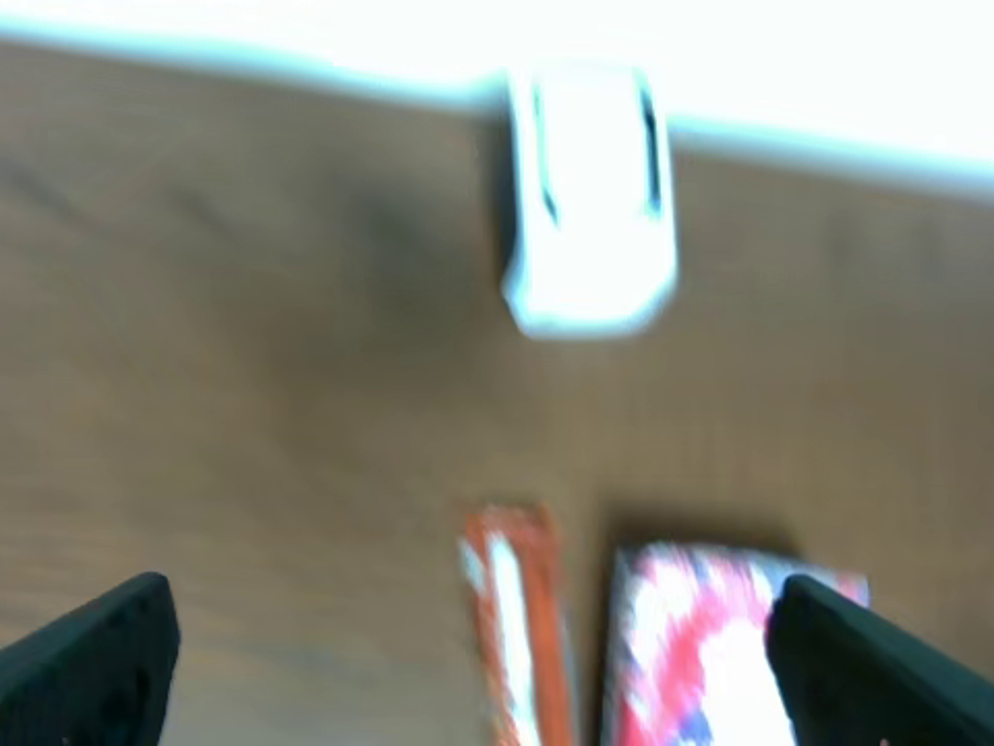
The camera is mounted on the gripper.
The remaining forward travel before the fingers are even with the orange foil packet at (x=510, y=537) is 21.4 cm.
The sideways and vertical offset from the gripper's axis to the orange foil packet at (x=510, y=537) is 2.1 cm to the right and 16.5 cm down.
